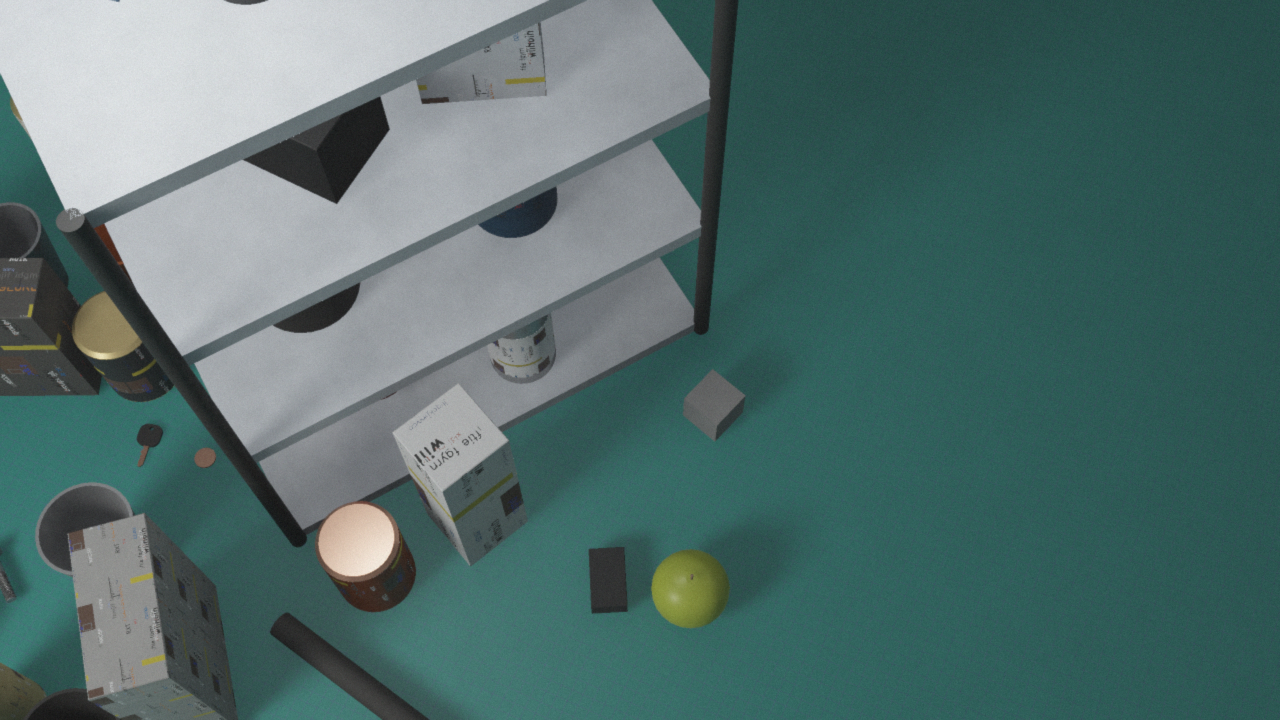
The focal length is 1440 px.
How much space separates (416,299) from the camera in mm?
1245

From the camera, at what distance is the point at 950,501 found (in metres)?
1.389

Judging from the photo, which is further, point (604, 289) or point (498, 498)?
point (604, 289)

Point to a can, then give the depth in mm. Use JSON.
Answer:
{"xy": [365, 556], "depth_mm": 1254}

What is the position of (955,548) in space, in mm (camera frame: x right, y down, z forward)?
(301, 180, 1369)

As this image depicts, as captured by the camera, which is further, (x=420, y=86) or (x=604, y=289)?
(x=604, y=289)

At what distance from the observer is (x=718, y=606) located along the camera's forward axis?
4.255ft

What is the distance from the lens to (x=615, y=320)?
1454 mm

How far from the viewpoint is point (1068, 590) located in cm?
135.2

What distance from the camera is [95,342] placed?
1.342m

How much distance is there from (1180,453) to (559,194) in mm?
660

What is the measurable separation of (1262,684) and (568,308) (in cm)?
74.5

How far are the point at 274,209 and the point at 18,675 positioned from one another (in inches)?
20.32

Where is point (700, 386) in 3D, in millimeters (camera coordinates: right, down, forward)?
(59, 26, 1395)

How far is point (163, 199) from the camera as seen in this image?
3.483 feet

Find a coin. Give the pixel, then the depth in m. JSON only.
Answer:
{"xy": [205, 457], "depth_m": 1.409}

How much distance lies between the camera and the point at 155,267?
1038 millimetres

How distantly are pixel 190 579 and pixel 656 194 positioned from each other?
53.4 centimetres

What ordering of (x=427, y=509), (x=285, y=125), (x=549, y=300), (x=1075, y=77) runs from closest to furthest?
(x=285, y=125)
(x=549, y=300)
(x=427, y=509)
(x=1075, y=77)
